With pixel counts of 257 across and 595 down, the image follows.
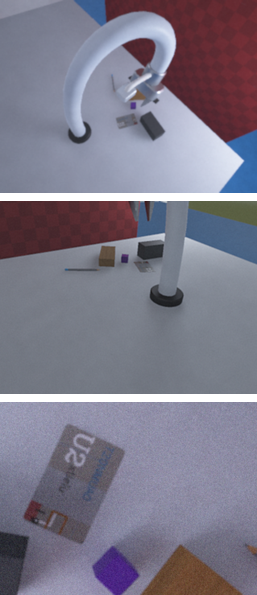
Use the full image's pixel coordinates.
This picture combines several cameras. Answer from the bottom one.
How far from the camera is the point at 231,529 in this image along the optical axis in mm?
321

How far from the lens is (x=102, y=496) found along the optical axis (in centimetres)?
29.0

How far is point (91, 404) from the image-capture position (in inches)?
10.83

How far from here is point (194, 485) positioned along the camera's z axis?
30.6cm

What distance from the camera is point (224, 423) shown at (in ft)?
0.993

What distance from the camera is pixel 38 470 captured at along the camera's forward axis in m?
0.275

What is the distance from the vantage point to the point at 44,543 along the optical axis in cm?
28.7

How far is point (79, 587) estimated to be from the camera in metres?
0.300

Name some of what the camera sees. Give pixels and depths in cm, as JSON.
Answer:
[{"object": "card", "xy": [74, 484], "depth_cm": 28.3}, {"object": "cube", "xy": [115, 571], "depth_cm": 27.8}]
